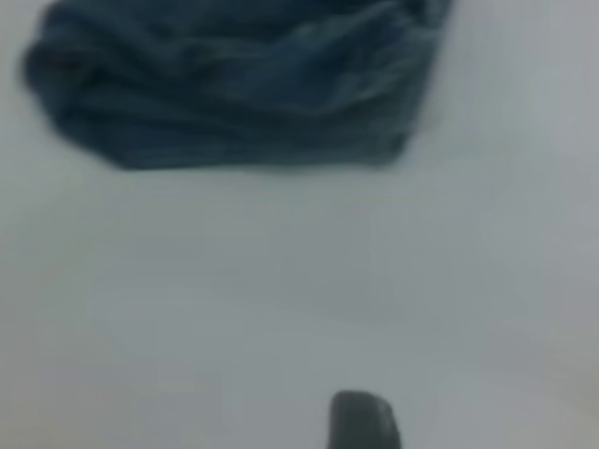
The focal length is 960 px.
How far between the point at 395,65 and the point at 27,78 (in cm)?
24.6

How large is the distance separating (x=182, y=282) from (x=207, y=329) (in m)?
0.035

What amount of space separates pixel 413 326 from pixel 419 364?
0.023 metres

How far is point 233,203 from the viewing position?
1.946ft

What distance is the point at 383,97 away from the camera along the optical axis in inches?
22.52

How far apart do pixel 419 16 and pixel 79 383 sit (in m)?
0.285

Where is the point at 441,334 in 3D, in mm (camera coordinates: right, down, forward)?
(78, 61, 537)

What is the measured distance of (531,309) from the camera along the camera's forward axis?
0.539 meters

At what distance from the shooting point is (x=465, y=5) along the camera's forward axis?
0.653 metres

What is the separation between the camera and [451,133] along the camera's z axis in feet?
1.977

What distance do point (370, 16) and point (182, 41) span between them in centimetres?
12.2

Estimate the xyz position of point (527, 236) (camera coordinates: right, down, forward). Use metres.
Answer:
(0.130, 0.007, 0.561)

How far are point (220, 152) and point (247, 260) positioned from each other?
0.073 meters

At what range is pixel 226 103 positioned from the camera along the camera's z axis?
58.1cm

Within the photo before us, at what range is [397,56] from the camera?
54.1 cm

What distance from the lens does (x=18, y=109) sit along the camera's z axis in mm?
644

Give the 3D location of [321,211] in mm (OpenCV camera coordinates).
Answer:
(13, -8, 584)

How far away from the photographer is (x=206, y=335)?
0.550 metres
